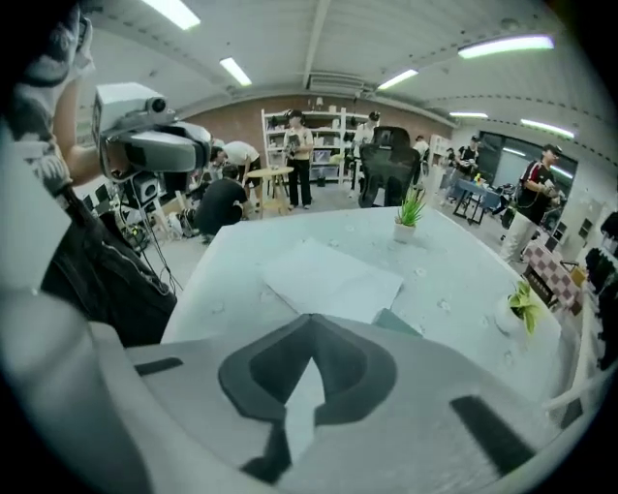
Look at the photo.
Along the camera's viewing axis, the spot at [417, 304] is 0.2m out.
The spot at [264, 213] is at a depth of 2.4m.
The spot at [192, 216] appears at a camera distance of 1.9m.
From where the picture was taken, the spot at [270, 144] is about 3.5m away.
